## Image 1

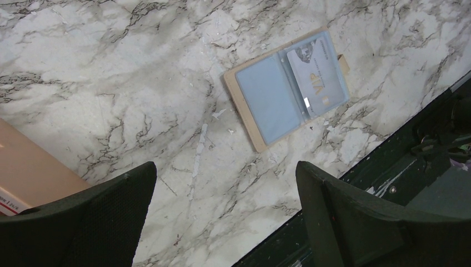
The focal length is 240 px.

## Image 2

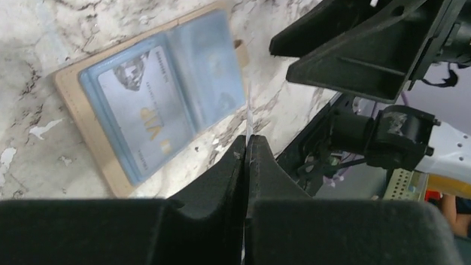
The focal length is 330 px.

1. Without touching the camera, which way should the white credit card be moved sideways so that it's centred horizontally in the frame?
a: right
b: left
a
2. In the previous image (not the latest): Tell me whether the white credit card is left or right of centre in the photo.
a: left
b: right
b
